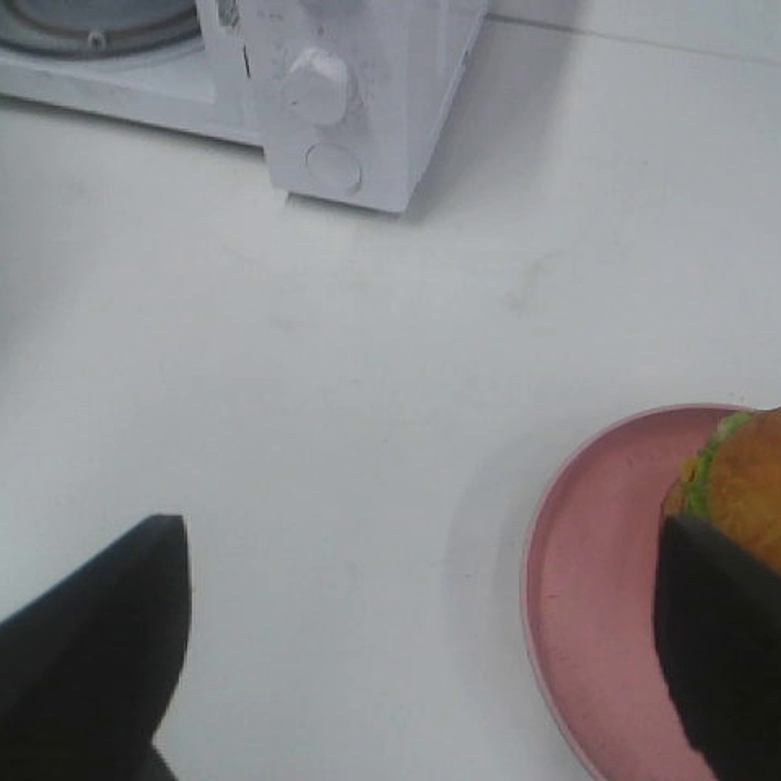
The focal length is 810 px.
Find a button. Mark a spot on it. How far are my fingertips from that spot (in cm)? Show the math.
Where the fingertips would meet: at (428, 571), depth ~ 12.0 cm
Button: at (334, 163), depth ~ 49.9 cm
Forward = object depth - fingertip depth = 49.9 - 12.0 = 37.9 cm
Right of the fingertips ~ -5.7 cm
Down from the fingertips ~ -15.2 cm
Distance = sqrt(forward**2 + right**2 + down**2) = sqrt(37.9**2 + (-5.7)**2 + (-15.2)**2) = 41.2 cm
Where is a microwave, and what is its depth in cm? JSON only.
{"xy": [337, 85], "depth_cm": 43.1}
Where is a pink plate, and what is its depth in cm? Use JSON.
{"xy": [591, 554], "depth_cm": 39.8}
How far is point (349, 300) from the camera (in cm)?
49.9
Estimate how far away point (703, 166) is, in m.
0.57
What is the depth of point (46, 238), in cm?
52.4
